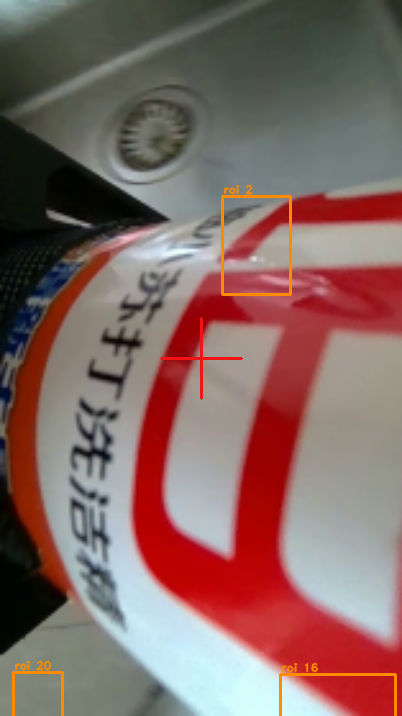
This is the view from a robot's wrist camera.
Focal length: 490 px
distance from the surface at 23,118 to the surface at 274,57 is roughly 0.285 meters
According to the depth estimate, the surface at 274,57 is 0.468 meters from the camera.
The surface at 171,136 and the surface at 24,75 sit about 0.195 meters from each other.
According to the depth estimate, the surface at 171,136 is 0.478 meters from the camera.
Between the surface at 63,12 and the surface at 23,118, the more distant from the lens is the surface at 23,118.
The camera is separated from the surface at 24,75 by 0.514 meters.
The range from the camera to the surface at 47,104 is 0.531 meters.
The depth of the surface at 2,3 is 0.436 meters.
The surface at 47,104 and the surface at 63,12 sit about 0.100 meters from each other.
